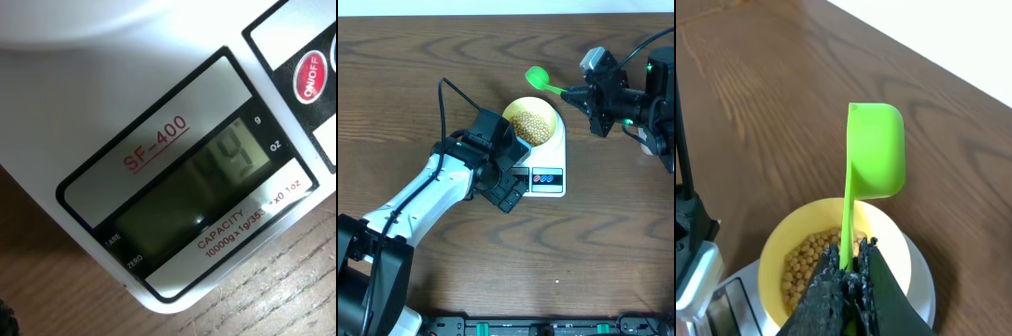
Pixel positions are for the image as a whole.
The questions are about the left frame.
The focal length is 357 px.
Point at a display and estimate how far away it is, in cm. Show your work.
Position in the image: (193, 191)
Opposite edges: (135, 244), (256, 142)
Apparent size = √((256 − 135)² + (244 − 142)²) = 158 px
Real size ≈ 5.1 cm
Distance from the camera = focal length × real size ÷ apparent size = 357 × 5.1 ÷ 158 = 11.5 cm
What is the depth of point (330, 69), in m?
0.110
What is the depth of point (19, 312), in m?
0.136
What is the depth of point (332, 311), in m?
0.148
